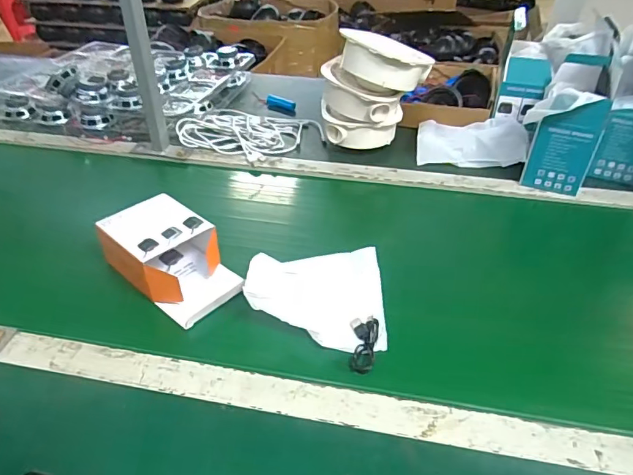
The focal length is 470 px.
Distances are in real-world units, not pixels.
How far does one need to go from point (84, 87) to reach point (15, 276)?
0.472m

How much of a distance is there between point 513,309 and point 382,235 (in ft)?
1.078

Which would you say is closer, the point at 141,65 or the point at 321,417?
the point at 321,417

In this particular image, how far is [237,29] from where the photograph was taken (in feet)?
6.318

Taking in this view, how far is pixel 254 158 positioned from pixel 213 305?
35.1 centimetres

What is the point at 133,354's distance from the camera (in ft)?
1.602

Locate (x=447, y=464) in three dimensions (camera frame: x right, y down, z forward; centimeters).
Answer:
(11.1, 19.2, 39.9)

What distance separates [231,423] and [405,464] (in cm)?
15.5

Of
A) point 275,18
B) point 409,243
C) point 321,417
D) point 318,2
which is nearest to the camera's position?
point 321,417

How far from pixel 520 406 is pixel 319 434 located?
2.583 ft

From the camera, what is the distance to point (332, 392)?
456mm

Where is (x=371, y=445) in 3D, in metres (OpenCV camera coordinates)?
(0.048, 0.182, 0.411)

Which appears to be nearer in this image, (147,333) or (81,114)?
(81,114)

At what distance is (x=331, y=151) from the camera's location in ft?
2.861

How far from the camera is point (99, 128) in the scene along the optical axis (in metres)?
0.927

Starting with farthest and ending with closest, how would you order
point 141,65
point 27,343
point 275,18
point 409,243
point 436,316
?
1. point 275,18
2. point 436,316
3. point 409,243
4. point 141,65
5. point 27,343

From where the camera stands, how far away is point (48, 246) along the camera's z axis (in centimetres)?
107.9

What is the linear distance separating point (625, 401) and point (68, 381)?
98.0cm

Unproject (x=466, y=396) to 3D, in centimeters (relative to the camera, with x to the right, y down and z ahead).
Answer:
(34.2, 36.2, 107.4)

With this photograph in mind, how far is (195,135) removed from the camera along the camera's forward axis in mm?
869

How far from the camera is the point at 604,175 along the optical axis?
78.0 cm

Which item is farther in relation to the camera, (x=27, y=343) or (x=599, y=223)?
(x=599, y=223)

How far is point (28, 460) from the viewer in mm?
400
